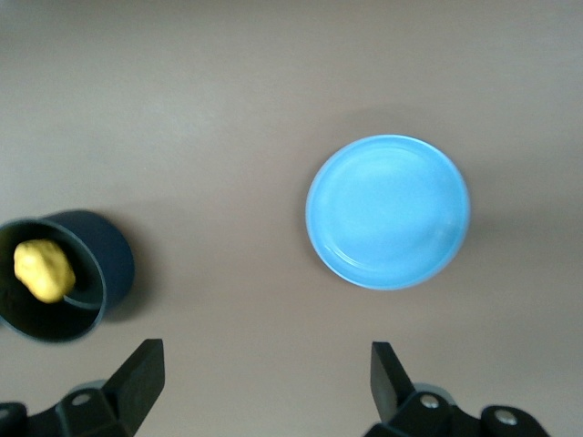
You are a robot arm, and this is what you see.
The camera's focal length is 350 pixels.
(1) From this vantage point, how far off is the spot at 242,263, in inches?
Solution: About 19.8in.
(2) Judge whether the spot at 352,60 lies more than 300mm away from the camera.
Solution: yes
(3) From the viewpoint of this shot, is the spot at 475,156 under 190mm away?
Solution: no
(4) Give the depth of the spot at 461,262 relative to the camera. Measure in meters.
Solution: The camera is 0.473m from the spot at 461,262.
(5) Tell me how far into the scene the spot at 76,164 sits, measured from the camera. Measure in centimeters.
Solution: It's roughly 49.2cm from the lens.
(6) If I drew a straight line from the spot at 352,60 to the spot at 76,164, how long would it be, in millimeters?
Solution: 399mm
